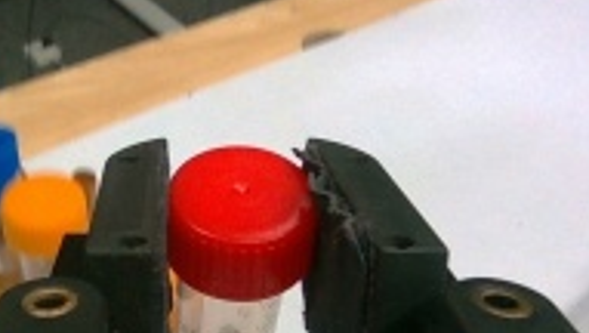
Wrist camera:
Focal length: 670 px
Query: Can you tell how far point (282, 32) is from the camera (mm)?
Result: 540
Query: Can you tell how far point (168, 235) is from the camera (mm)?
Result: 83
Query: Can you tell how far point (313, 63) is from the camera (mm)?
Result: 471
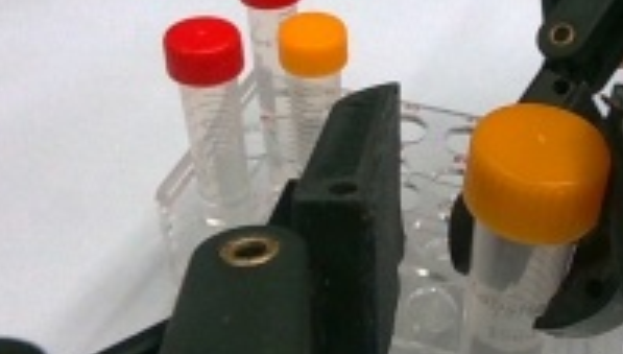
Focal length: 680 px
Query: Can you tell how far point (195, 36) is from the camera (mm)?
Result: 193
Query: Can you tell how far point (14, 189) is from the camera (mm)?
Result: 337
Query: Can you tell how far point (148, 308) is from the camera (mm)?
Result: 284
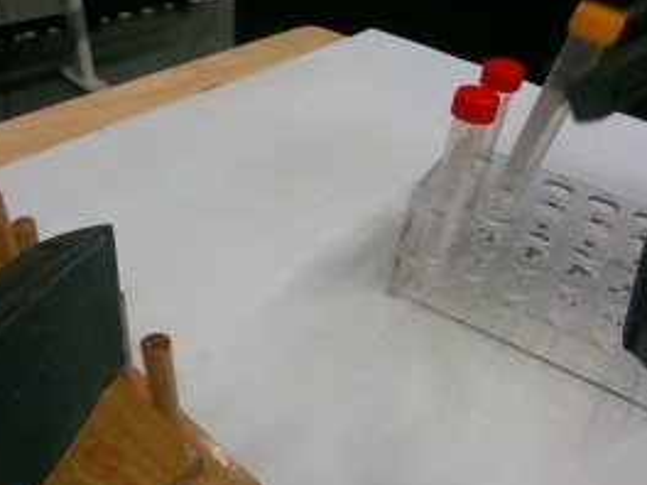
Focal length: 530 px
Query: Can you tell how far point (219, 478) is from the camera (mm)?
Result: 210
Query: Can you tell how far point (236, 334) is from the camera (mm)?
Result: 283
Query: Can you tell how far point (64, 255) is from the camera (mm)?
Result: 75
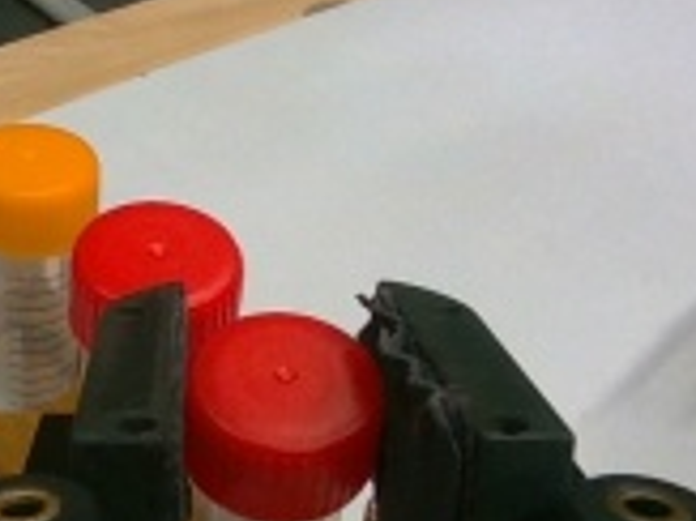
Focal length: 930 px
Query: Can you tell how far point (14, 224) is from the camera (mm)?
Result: 129
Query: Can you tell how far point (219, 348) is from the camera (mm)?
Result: 90
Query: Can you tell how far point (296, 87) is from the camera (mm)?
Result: 418
